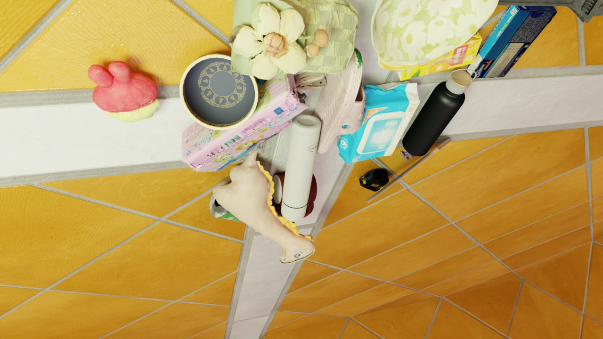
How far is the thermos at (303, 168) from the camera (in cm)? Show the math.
Edges: (308, 114), (290, 221)
Actual size parallel to the image plane ≈ 20.5 cm
Apparent size = √((308 − 290)² + (221 − 114)²) = 109 px
Focal length ≈ 430 px
Depth = focal length × actual size ÷ apparent size = 430 × 20.5 ÷ 109 = 80.9 cm
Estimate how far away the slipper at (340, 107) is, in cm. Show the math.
Edges: (356, 49), (318, 153)
Actual size parallel to the image plane ≈ 19.3 cm
Apparent size = √((356 − 318)² + (153 − 49)²) = 111 px
Depth = focal length × actual size ÷ apparent size = 430 × 19.3 ÷ 111 = 74.8 cm
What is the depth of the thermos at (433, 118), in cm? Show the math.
Edges: (467, 70), (407, 152)
Actual size parallel to the image plane ≈ 20.2 cm
Apparent size = √((467 − 407)² + (152 − 70)²) = 102 px
Depth = focal length × actual size ÷ apparent size = 430 × 20.2 ÷ 102 = 85.2 cm
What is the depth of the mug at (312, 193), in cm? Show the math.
Edges: (279, 172), (279, 211)
Actual size parallel to the image plane ≈ 8.9 cm
Apparent size = 211 − 172 = 39 px
Depth = focal length × actual size ÷ apparent size = 430 × 8.9 ÷ 39 = 98.1 cm
